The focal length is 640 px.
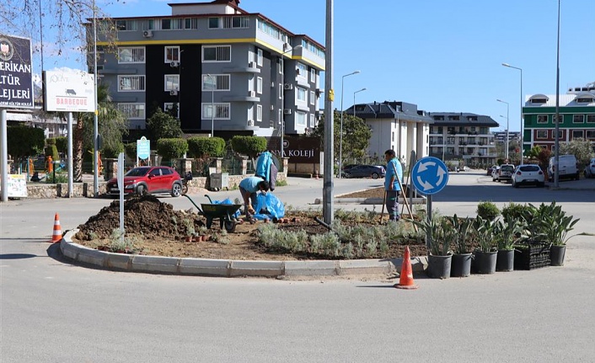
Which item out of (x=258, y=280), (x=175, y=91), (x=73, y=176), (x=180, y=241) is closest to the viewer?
(x=258, y=280)

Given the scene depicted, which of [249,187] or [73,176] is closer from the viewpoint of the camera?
[249,187]

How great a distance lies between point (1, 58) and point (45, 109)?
429 centimetres

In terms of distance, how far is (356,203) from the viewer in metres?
26.3

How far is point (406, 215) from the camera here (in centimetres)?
1773

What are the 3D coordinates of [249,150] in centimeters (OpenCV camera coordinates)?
(-411, -264, 5397)

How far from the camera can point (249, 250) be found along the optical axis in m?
11.0

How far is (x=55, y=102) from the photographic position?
29.5 m

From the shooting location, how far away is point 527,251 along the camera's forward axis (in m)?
10.0

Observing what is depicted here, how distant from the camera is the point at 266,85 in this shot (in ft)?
232

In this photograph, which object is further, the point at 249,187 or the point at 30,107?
the point at 30,107

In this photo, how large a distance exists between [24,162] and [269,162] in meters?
30.4

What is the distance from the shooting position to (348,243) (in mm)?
10555

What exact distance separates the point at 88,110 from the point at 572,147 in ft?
210

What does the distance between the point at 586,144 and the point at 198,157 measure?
55552 millimetres

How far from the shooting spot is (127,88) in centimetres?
6881

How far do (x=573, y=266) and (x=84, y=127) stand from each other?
3315 cm

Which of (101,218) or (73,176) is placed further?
(73,176)

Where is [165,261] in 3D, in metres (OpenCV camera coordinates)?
(-2.04, 1.24, 9.85)

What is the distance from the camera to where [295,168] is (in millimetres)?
62938

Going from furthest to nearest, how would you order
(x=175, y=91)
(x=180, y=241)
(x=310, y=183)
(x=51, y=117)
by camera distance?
(x=175, y=91)
(x=310, y=183)
(x=51, y=117)
(x=180, y=241)

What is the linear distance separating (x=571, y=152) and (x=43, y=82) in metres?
65.7

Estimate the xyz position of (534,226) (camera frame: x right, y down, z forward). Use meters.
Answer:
(4.03, 0.76, 10.81)
